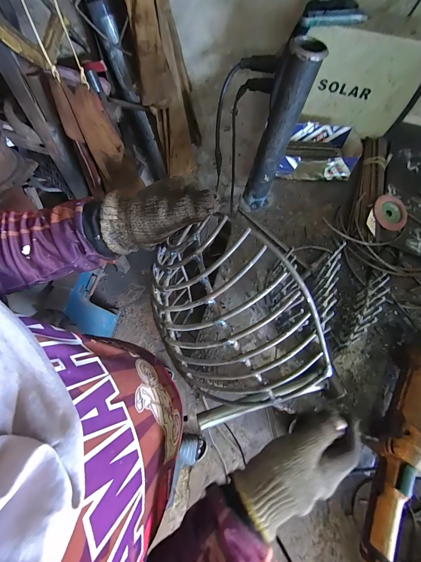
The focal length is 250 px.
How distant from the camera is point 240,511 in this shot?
24.9 centimetres

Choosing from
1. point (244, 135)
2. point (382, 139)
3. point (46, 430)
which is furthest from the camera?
point (244, 135)

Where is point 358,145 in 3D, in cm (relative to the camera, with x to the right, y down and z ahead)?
(39.2, -35.9, 65.8)

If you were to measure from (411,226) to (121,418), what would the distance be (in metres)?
0.688

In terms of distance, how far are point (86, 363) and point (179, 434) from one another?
0.584 feet

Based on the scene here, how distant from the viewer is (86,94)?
65.1 cm

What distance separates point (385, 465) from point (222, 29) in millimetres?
1121

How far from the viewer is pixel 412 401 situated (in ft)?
1.220

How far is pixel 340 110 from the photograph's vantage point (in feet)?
2.158

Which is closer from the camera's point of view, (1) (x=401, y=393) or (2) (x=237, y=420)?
(1) (x=401, y=393)

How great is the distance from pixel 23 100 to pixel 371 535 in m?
1.112

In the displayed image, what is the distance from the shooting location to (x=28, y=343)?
19.5 centimetres

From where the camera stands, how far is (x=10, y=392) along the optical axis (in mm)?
181

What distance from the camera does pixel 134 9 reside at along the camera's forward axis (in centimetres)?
61.8

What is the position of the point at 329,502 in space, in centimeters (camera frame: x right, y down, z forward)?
(50.2, 93.1, 104.4)

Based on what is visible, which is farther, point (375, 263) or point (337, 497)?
point (337, 497)

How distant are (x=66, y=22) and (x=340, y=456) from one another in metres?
1.018

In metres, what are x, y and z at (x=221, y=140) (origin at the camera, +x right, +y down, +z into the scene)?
(0.046, -0.596, 1.053)

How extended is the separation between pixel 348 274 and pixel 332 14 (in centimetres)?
53.8

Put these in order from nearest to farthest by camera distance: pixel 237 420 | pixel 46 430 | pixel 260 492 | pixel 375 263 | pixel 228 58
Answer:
pixel 46 430, pixel 260 492, pixel 375 263, pixel 228 58, pixel 237 420

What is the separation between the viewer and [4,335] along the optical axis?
0.192m

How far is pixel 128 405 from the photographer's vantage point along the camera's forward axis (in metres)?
0.272

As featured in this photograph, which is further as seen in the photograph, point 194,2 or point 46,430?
point 194,2
